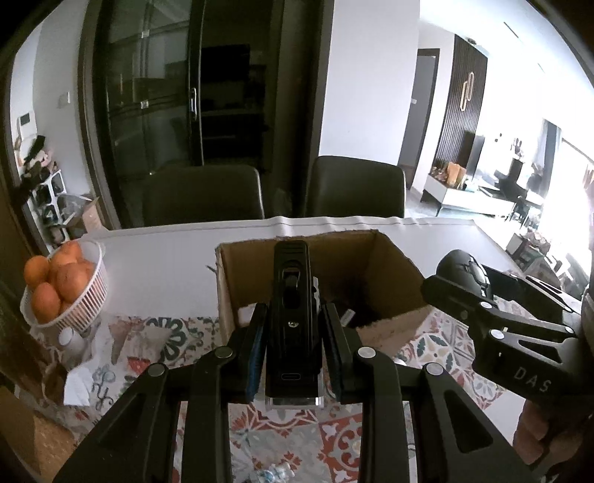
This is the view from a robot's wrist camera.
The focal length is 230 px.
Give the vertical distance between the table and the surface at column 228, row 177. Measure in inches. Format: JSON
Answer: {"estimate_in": 3.5}
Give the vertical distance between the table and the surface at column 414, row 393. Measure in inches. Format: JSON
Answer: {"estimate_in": 9.9}
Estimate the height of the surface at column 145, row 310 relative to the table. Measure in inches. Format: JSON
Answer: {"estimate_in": 0.0}
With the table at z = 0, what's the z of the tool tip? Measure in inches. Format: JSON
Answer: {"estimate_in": 8.4}
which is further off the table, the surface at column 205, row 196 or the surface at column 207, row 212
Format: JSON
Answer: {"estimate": "surface at column 205, row 196"}
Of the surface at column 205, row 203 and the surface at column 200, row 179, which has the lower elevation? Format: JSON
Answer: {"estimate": "surface at column 205, row 203"}
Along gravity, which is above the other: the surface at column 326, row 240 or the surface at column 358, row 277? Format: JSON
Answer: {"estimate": "surface at column 326, row 240"}
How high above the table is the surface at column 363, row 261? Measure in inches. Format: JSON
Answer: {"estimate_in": 3.7}
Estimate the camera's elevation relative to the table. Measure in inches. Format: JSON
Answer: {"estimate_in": 12.8}
